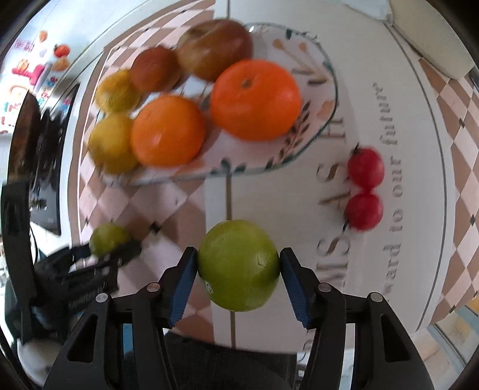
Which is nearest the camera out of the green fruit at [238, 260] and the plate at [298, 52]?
green fruit
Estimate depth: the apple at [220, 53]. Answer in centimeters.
9.8
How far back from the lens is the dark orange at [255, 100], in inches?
3.7
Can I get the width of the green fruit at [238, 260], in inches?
1.8
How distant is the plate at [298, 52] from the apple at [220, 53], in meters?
0.073
